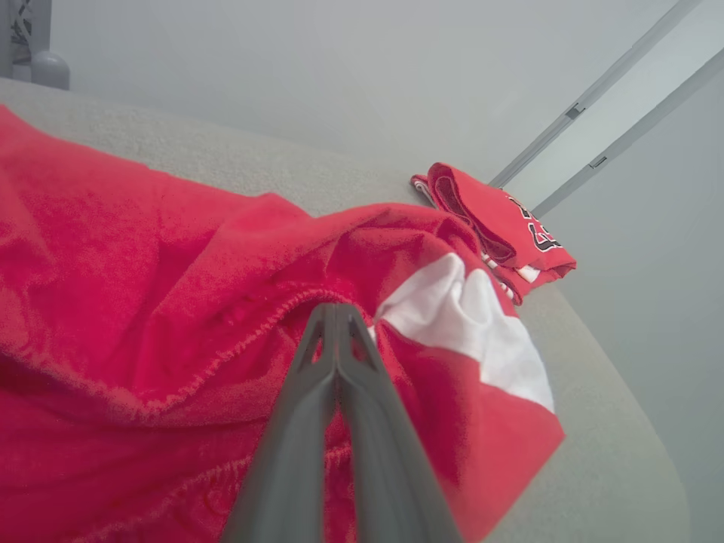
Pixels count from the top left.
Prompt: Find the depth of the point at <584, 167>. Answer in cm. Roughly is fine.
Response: 92 cm

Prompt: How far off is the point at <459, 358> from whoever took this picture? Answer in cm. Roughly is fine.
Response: 11 cm

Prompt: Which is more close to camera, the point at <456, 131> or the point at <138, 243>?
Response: the point at <138, 243>

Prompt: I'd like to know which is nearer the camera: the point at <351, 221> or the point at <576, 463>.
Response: the point at <351, 221>

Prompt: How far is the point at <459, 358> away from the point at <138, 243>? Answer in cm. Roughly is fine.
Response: 10 cm

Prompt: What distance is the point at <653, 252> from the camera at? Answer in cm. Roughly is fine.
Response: 81 cm

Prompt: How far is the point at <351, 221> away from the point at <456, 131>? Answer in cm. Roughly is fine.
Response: 76 cm

